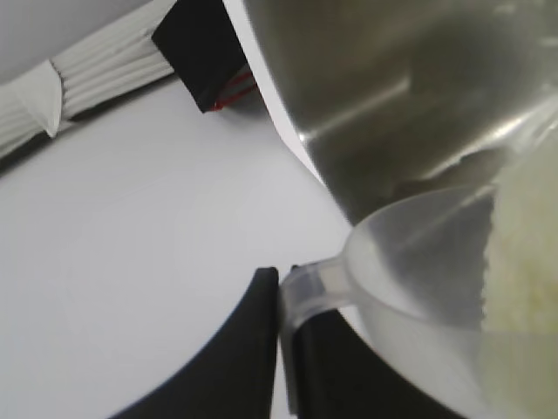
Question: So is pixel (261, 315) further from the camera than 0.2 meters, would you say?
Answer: no

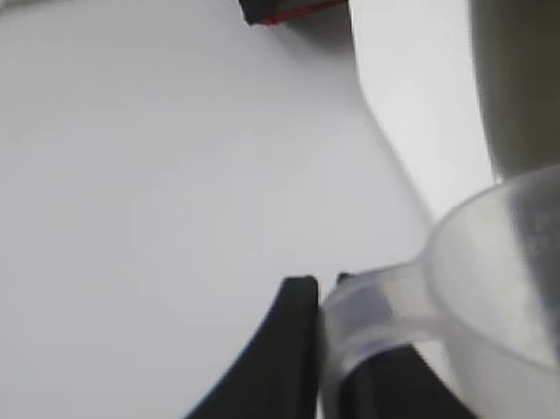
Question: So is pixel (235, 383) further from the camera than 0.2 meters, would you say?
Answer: no

